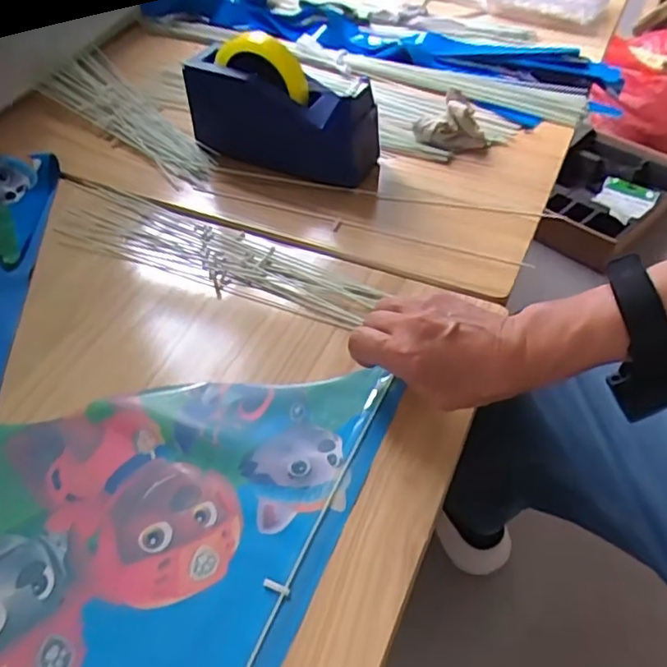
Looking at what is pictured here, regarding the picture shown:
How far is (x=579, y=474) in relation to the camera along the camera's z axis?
0.495 m

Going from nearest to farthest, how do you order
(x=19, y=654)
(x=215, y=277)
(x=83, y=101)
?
1. (x=19, y=654)
2. (x=215, y=277)
3. (x=83, y=101)

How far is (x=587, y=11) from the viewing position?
822 millimetres

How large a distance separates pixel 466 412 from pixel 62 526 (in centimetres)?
28.8

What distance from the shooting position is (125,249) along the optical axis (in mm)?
590

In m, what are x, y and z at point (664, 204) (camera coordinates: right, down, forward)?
(0.711, -0.277, 1.295)

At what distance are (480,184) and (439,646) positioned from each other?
57.6 cm

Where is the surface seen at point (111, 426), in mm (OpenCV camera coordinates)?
(-169, 71, 460)

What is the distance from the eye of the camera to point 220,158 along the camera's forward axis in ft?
2.157

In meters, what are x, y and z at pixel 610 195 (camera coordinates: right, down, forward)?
(0.609, -0.304, 1.327)

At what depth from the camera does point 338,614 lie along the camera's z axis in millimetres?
378

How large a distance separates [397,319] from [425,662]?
55.0cm

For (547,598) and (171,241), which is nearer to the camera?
(171,241)

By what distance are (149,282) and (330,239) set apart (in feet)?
0.581

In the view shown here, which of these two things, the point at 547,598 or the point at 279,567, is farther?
the point at 547,598

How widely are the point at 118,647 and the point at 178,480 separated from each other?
0.357ft

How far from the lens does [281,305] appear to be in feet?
1.746

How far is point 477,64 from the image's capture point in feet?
2.512

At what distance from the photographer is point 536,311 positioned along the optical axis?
0.402 m

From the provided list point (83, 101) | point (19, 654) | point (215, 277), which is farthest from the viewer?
point (83, 101)

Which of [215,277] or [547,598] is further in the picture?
[547,598]

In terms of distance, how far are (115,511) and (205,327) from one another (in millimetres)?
188

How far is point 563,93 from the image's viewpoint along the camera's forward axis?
0.706 meters
